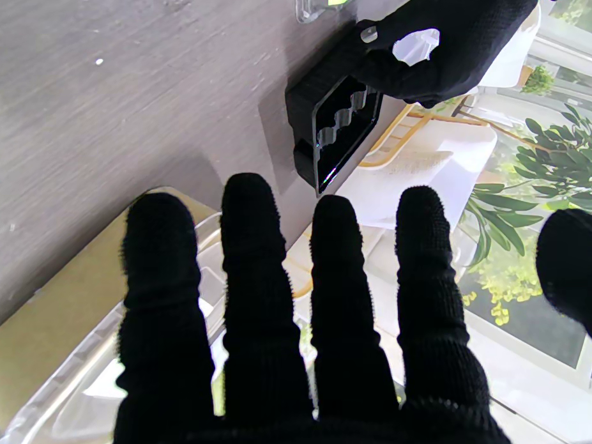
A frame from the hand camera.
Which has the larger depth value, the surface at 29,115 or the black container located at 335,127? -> The black container located at 335,127 is farther.
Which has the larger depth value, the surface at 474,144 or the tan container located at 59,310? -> The surface at 474,144 is farther.
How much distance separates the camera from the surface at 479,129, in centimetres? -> The surface at 479,129 sits about 65.5 centimetres away.
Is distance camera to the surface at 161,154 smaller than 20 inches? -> Yes.
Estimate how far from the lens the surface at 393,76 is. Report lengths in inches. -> The camera is 10.9 inches from the surface at 393,76.
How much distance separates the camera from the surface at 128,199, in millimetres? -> Looks like 227 millimetres.
